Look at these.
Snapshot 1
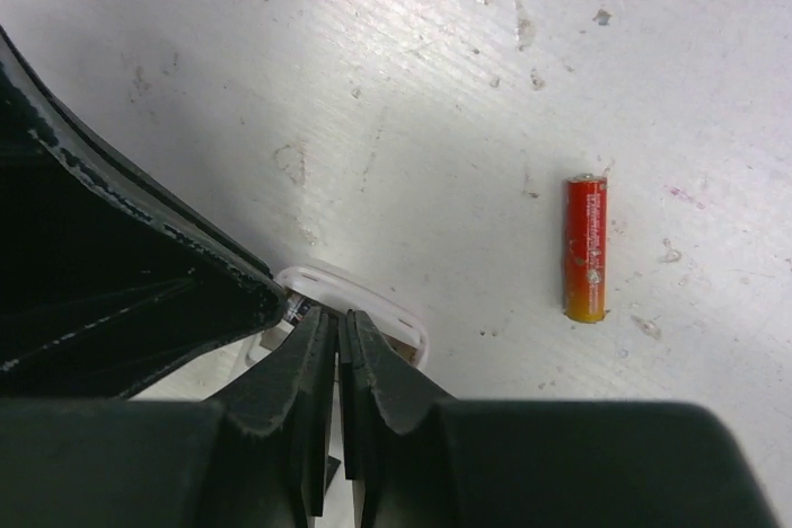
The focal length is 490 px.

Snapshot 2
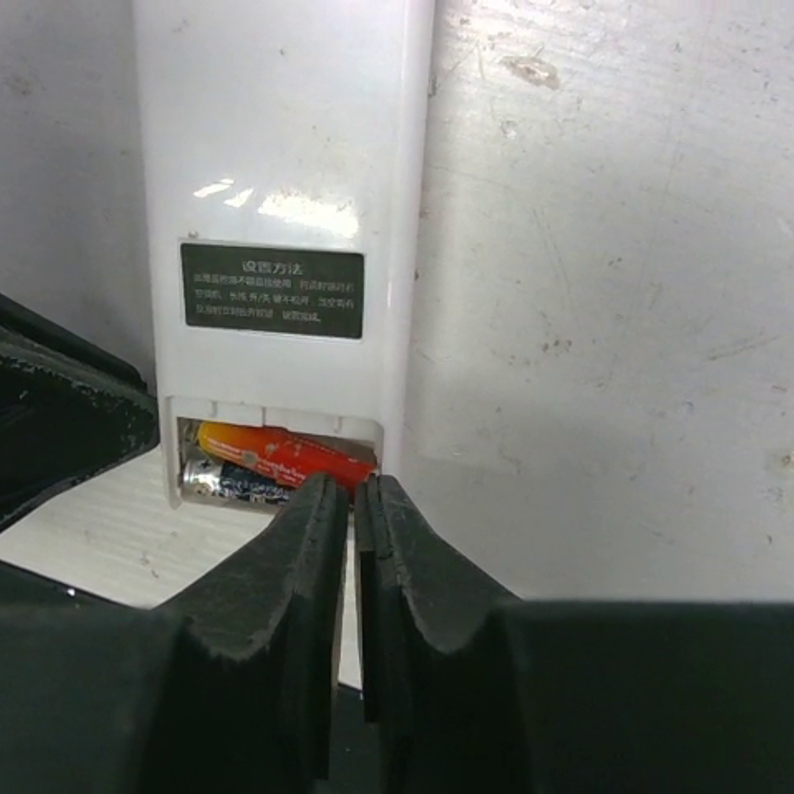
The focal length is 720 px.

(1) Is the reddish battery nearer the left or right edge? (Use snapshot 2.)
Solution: Left.
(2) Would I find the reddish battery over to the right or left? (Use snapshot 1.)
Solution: Right.
